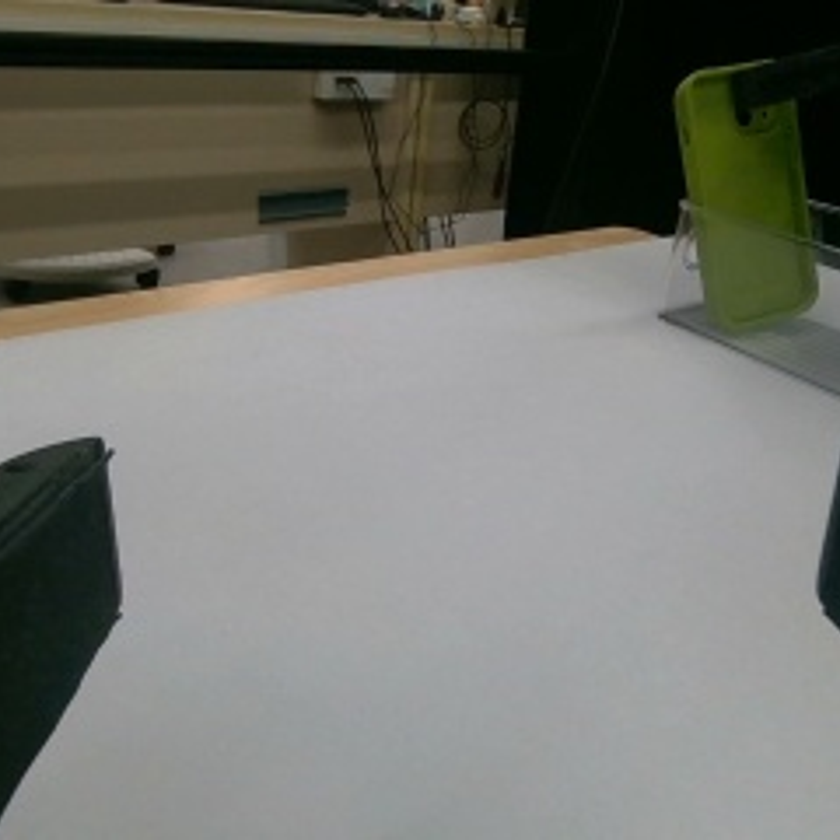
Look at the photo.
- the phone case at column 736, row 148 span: 15 cm
